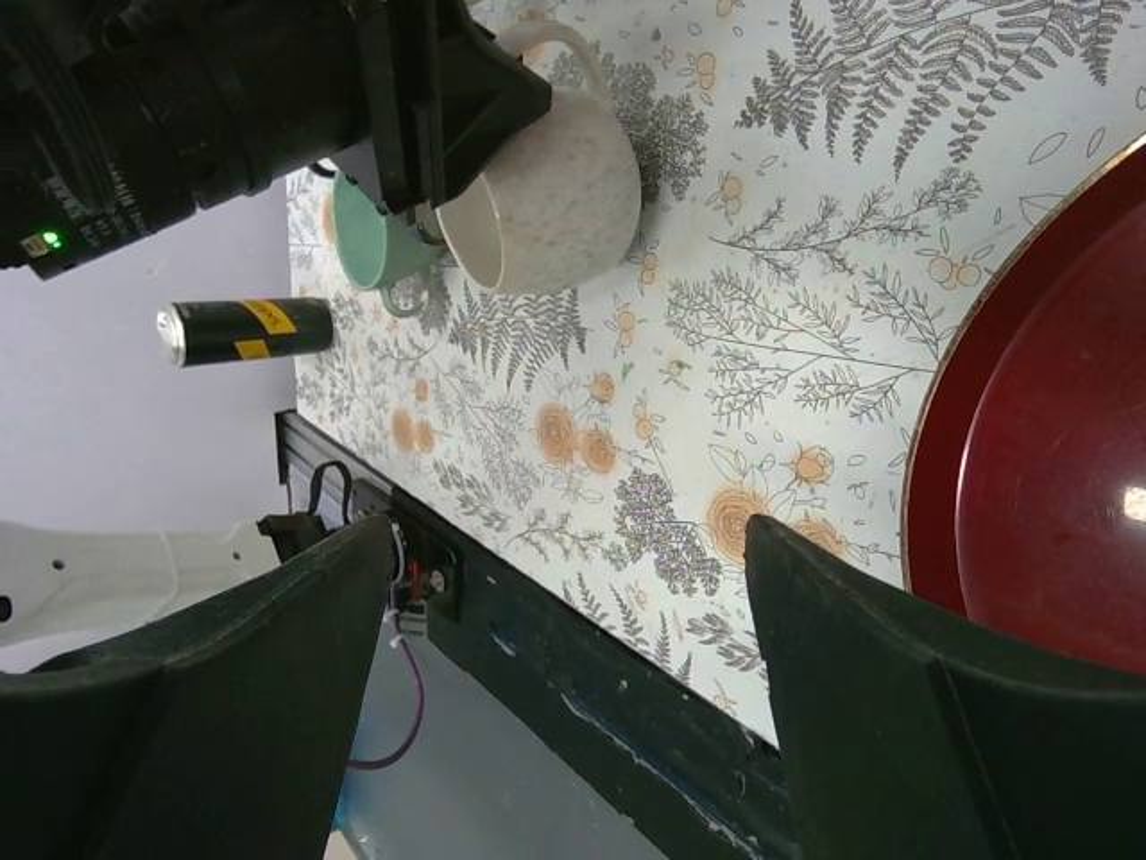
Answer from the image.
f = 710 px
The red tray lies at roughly 25.0 cm from the camera.
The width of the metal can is 5.4 cm.
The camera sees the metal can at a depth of 61.0 cm.
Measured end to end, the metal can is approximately 14.8 cm.
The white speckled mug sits 31.5 cm from the camera.
